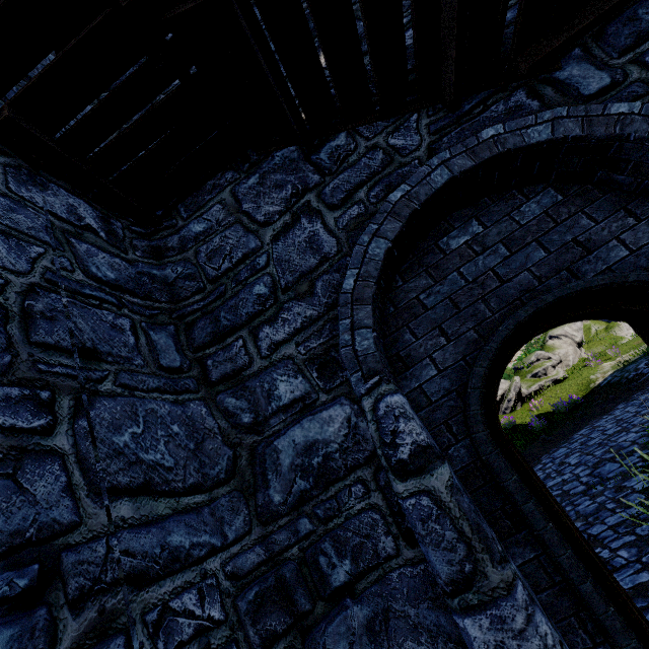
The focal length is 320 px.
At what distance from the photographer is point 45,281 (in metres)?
2.31

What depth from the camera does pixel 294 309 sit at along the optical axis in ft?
10.3

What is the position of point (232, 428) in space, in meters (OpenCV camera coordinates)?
(-0.82, 0.93, 2.91)

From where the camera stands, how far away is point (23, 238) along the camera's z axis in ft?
7.78

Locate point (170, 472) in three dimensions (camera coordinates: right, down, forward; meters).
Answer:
(-1.08, 1.04, 2.28)

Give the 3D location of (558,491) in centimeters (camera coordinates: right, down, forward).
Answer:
(506, 361, 702)

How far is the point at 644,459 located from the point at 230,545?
26.2 feet

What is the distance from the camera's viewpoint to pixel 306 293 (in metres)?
3.14

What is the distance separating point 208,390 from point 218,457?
25.1 inches

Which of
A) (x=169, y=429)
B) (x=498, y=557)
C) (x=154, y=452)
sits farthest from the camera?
(x=169, y=429)

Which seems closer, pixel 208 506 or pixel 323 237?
pixel 208 506

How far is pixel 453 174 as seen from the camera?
2881 mm

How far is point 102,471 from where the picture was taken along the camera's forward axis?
1864 mm

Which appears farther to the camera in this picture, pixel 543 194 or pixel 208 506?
pixel 543 194

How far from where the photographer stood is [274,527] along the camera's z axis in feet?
8.43

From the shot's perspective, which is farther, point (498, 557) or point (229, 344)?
point (229, 344)

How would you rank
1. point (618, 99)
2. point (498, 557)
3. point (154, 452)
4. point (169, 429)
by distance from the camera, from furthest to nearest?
point (618, 99) > point (169, 429) > point (154, 452) > point (498, 557)

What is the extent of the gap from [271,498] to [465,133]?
369 cm

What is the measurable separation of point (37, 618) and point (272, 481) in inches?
63.1

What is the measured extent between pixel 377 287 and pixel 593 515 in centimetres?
596

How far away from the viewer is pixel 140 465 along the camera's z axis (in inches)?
82.5

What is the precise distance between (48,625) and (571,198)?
455 cm

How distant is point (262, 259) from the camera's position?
3422mm
